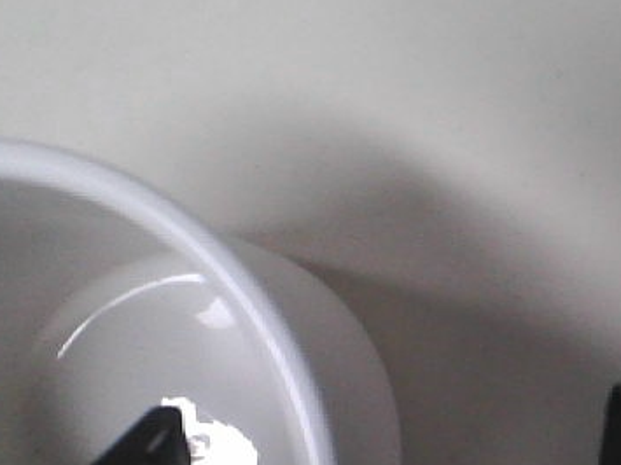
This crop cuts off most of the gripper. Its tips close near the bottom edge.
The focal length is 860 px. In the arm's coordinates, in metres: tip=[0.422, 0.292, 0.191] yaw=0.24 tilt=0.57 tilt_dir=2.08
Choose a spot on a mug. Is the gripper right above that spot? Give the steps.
Mug: pixel (256, 299)
Spot straight below the gripper: (460, 436)
Offset right in the picture ≈ -0.014 m
Offset up in the picture ≈ 0.020 m
Picture right, in the arm's axes = (cos(yaw), sin(yaw)) = (cos(0.24), sin(0.24)) = (0.971, 0.238)
Picture up, in the arm's axes = (-sin(yaw), cos(yaw)) = (-0.238, 0.971)
Move = offset right × picture right + offset up × picture up = -0.014 × (0.971, 0.238) + 0.020 × (-0.238, 0.971) = (-0.018, 0.016) m
Goal = tip + move = (0.422, 0.292) + (-0.018, 0.016) = (0.404, 0.308) m
Length of the move = √((-0.018)² + 0.016²) = 0.024 m
Lined up (within 0.02 m)? 0.024 ≥ 0.02, so no
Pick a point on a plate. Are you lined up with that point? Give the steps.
Plate: pixel (534, 39)
Spot straight below the gripper: (460, 436)
Offset right in the picture ≈ 0.019 m
Offset up in the picture ≈ 0.082 m
Picture right, in the arm's axes = (cos(yaw), sin(yaw)) = (cos(0.24), sin(0.24)) = (0.971, 0.238)
Picture up, in the arm's axes = (-sin(yaw), cos(yaw)) = (-0.238, 0.971)
Move = offset right × picture right + offset up × picture up = 0.019 × (0.971, 0.238) + 0.082 × (-0.238, 0.971) = (-0.001, 0.084) m
Goal = tip + move = (0.422, 0.292) + (-0.001, 0.084) = (0.421, 0.376) m
Length of the move = √((-0.001)² + 0.084²) = 0.084 m
Lined up (within 0.02 m)? 0.084 ≥ 0.02, so no
